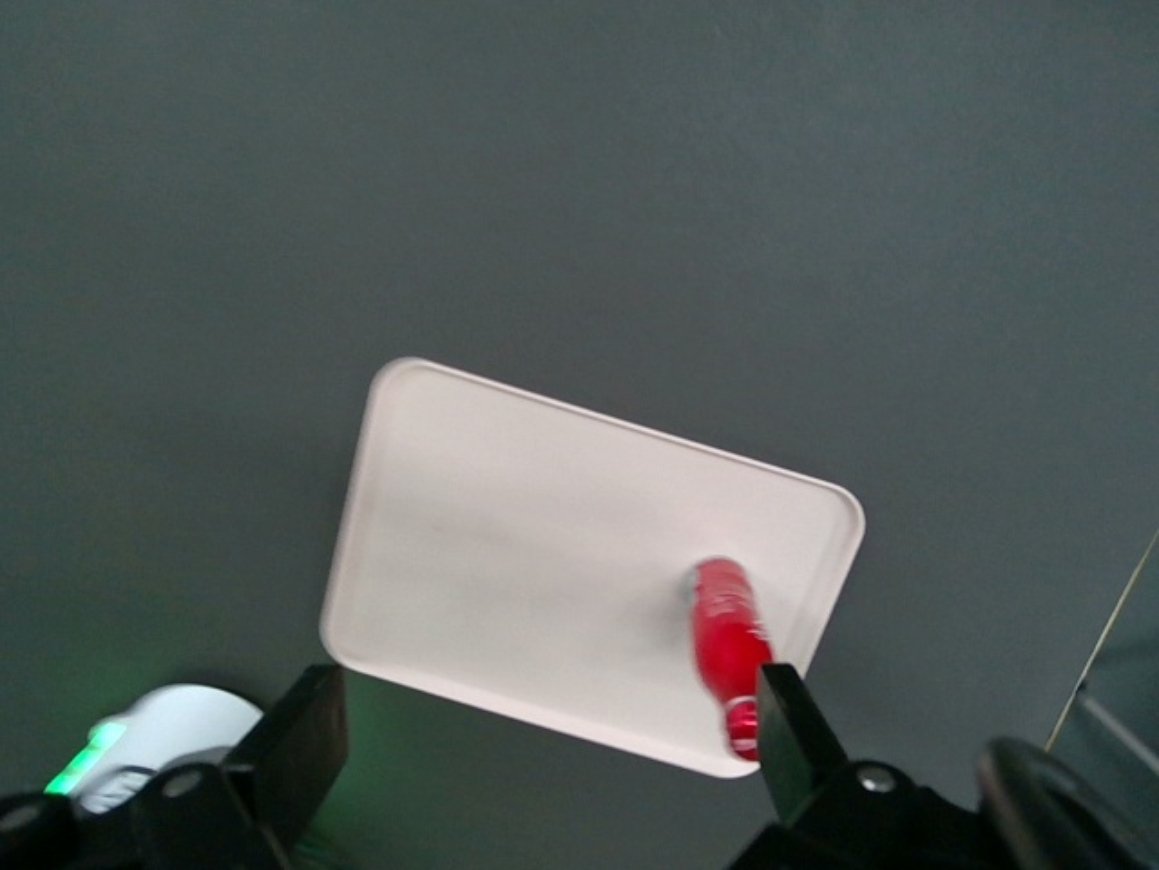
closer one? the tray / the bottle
the bottle
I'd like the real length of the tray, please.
about 37.8cm
